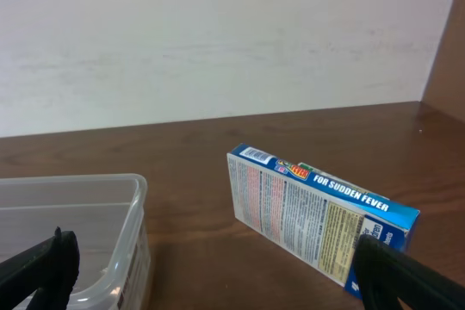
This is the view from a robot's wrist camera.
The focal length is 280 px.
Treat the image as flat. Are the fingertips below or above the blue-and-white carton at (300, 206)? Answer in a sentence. The fingertips appear below the blue-and-white carton at (300, 206) in the image.
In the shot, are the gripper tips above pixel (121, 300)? Yes.
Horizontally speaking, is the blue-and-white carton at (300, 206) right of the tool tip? Yes
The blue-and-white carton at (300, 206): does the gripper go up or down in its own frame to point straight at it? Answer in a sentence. The gripper should go down.
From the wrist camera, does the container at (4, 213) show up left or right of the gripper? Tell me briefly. Should be left.
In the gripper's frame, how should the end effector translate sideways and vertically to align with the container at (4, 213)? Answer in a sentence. Move the gripper 8.4 in left and 4.0 in down.
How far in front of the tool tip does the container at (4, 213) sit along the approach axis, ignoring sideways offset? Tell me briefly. 6.1 in forward.
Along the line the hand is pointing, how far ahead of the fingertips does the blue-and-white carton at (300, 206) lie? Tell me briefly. Approximately 5.5 in.
